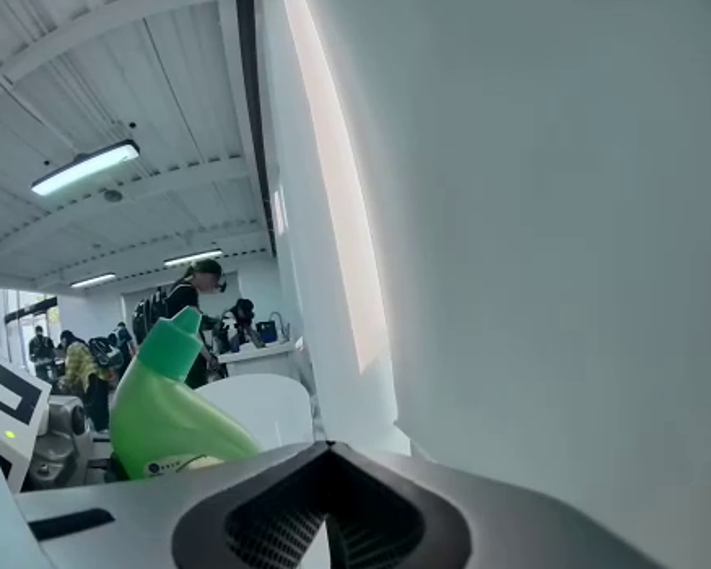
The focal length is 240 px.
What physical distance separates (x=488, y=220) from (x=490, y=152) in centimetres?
7.1

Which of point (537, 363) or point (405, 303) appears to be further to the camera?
point (405, 303)

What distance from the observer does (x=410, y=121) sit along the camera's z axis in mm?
354

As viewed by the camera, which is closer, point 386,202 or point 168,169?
point 386,202

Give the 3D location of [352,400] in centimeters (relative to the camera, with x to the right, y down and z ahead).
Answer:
(-0.4, 27.4, 54.2)

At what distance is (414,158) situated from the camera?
36.8 cm

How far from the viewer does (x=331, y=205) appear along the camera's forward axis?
58.5cm

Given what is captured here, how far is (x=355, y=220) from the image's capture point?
588 millimetres

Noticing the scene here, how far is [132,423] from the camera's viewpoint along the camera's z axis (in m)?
0.084

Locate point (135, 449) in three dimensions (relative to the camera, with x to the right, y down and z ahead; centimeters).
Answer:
(-11.3, 8.2, 8.0)

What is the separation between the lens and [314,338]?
60.3 centimetres

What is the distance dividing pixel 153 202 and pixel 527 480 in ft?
12.758

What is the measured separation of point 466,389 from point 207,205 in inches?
151.63

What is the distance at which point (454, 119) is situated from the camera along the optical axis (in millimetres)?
270

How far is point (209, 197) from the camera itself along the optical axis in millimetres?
2967

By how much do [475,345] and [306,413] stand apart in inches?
27.90

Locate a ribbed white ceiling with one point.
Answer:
(18, 62)

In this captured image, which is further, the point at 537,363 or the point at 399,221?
the point at 399,221
